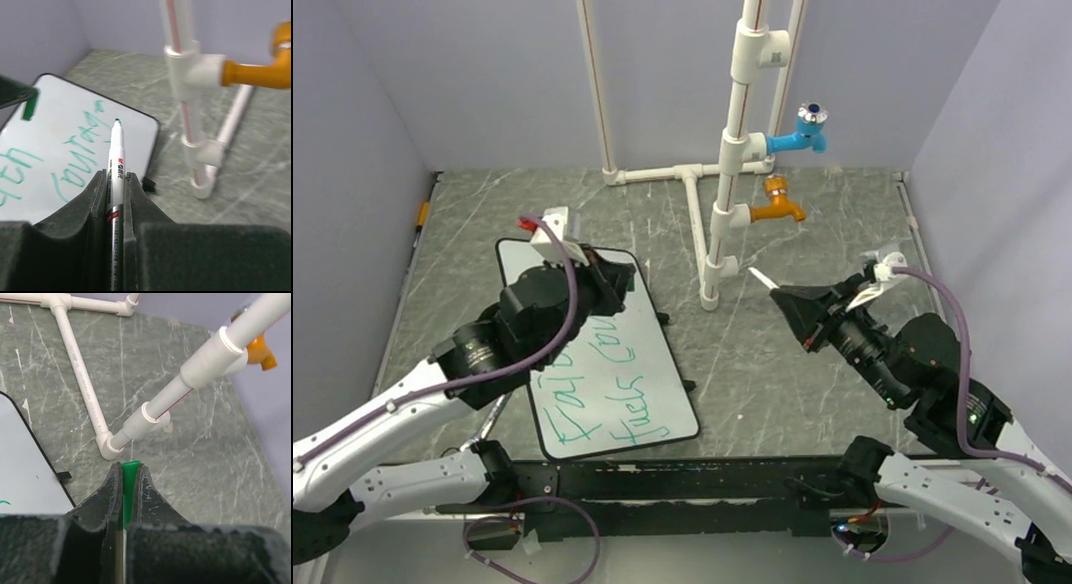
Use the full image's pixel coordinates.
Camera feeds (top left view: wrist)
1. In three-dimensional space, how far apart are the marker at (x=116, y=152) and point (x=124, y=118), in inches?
17.4
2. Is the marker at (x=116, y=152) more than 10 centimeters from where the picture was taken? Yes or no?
Yes
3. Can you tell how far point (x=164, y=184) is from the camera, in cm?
55.4
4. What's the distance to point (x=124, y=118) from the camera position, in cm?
59.3
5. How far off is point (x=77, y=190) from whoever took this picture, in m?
0.484
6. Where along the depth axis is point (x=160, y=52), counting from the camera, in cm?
85.6
